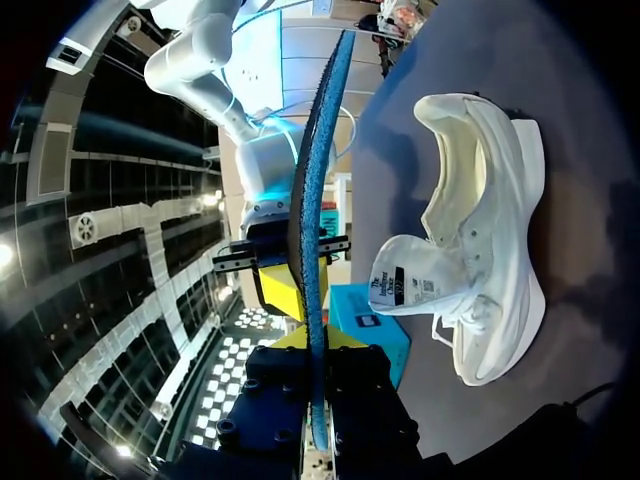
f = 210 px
Of the point at (179,294) and the point at (243,205), the camera is closer to the point at (243,205).
When the point at (177,252) and the point at (144,262) are compared by distance to the camera, the closer is the point at (144,262).
Of the point at (264,385) and the point at (281,101), the camera is closer to the point at (264,385).
Relative to the camera, the point at (196,228) sits at a depth of 18.8 ft.
The Euclidean distance from the point at (196,228) to the point at (243,205) measures 15.0 ft.
